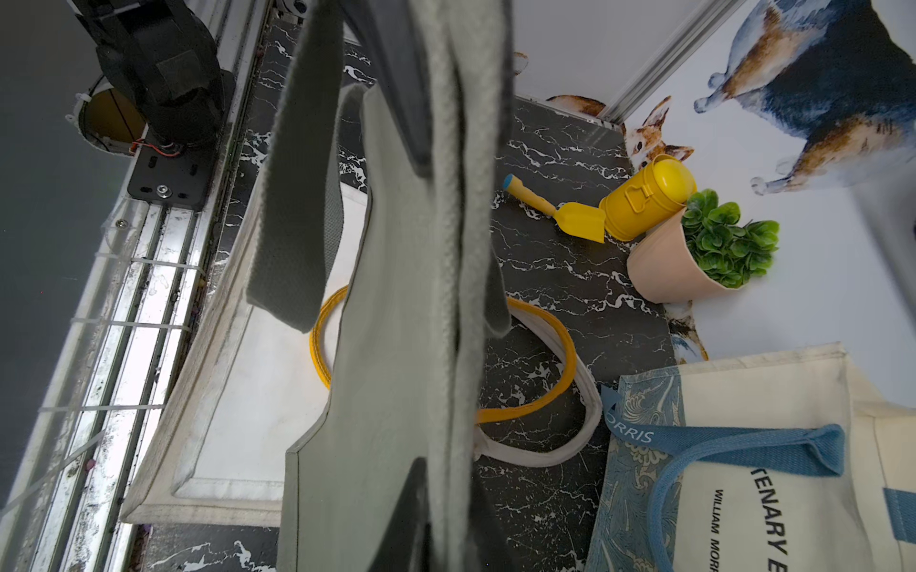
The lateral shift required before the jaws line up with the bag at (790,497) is 298 millimetres to the right.
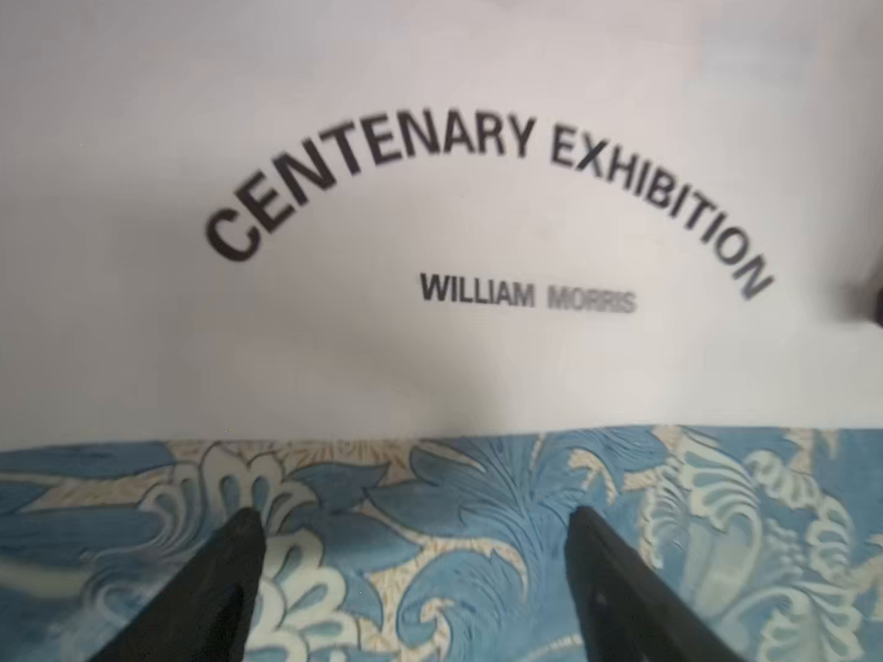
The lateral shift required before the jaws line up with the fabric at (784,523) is 142 millimetres to the right.
